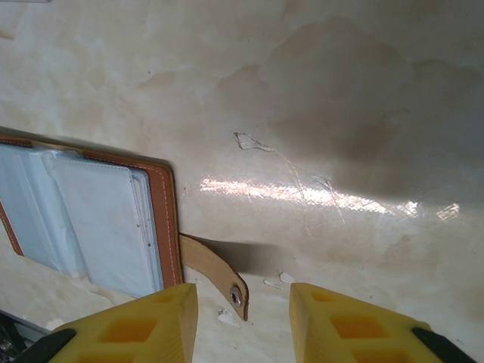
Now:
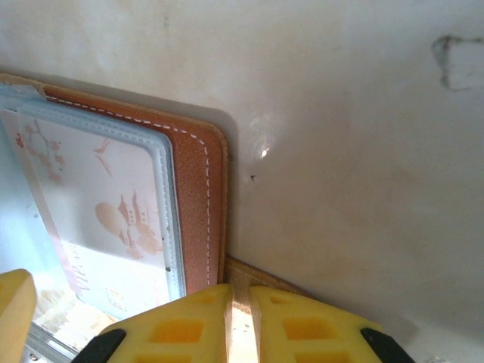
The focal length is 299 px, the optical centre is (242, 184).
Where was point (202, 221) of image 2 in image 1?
[163, 213]
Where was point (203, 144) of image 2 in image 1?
[161, 174]
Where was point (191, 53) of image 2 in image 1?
[153, 136]
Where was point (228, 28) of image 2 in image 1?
[166, 128]
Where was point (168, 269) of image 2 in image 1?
[148, 245]
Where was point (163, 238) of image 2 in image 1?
[146, 226]
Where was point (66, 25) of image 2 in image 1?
[95, 124]
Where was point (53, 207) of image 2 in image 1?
[82, 217]
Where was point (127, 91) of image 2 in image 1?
[125, 152]
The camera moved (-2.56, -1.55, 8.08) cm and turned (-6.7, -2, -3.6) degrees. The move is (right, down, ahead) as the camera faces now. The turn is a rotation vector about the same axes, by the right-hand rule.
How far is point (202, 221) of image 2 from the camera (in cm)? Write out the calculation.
Match in image 1: (163, 213)
Lens distortion: small
Without the rotation = (163, 213) rotated by (6.7, 2, 3.6) degrees = (174, 173)
Parallax in y = 173 − 221 = -48 px
Pixels from centre = 173 − 184 = -11 px
Depth = (focal length × move down − pixels from centre × move ahead) ÷ parallax = (299 × (-1.55) − (-11) × 8.08) ÷ (-48) = (-463.45 − (-88.88)) ÷ (-48) = -374.57 ÷ (-48) = 7.8 cm
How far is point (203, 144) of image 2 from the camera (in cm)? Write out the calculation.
Match in image 1: (161, 174)
Lens distortion: small
Without the rotation = (161, 174) rotated by (6.7, 2, 3.6) degrees = (173, 134)
Parallax in x = 173 − 203 = -30 px
Pixels from centre = 173 − 242 = -69 px
Depth = (focal length × move right − pixels from centre × move ahead) ÷ parallax = (299 × (-2.56) − (-69) × 8.08) ÷ (-30) = (-765.44 − (-557.52)) ÷ (-30) = -207.92 ÷ (-30) = 6.9 cm
